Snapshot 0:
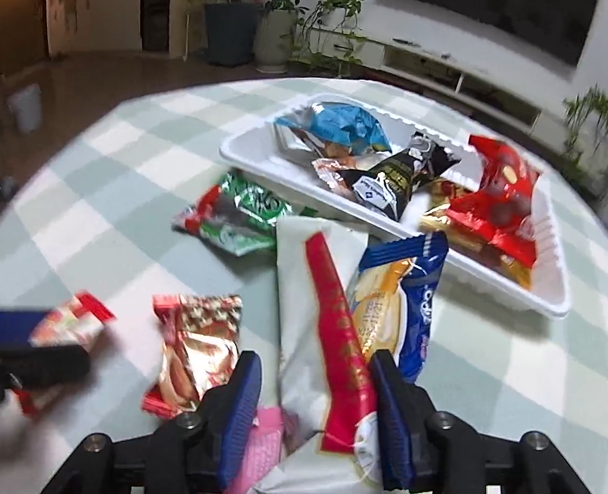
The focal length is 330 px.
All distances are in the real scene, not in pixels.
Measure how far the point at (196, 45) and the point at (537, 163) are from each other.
~291.7 centimetres
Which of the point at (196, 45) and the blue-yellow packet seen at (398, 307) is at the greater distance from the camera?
the point at (196, 45)
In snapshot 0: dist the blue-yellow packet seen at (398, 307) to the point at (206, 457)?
~9.9 centimetres
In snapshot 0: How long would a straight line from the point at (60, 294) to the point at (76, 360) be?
~7.0 centimetres
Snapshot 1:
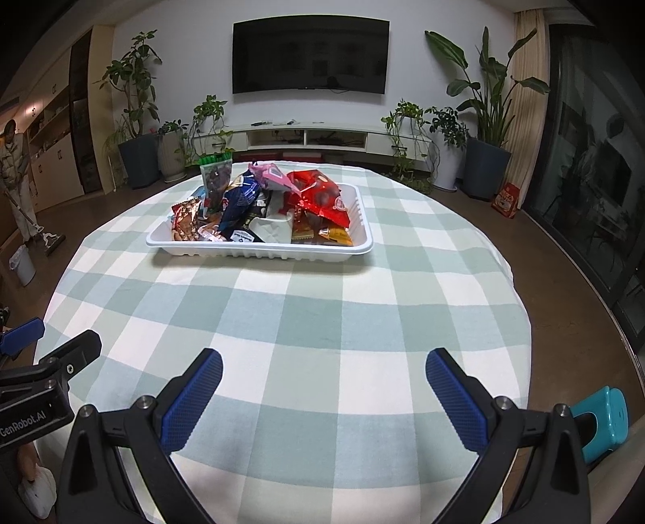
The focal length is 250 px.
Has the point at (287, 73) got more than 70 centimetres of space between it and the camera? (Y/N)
Y
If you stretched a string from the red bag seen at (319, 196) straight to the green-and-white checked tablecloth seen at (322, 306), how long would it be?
~12.5 centimetres
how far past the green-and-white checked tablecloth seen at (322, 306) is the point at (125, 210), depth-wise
~128.5 centimetres
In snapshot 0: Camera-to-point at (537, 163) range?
~40.4 centimetres
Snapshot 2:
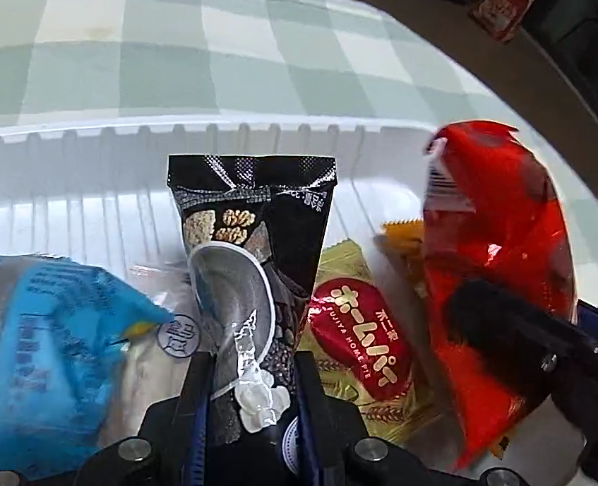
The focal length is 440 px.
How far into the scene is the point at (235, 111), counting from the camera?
~22.2 centimetres
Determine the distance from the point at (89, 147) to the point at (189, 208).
~7.6 centimetres
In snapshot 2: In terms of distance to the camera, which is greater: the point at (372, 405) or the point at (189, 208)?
the point at (372, 405)
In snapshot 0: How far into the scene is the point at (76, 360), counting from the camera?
~10.9 centimetres
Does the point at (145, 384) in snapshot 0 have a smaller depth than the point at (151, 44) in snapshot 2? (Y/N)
Y
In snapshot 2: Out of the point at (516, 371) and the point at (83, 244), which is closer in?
the point at (516, 371)
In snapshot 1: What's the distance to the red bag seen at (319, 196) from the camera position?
~26.3 centimetres
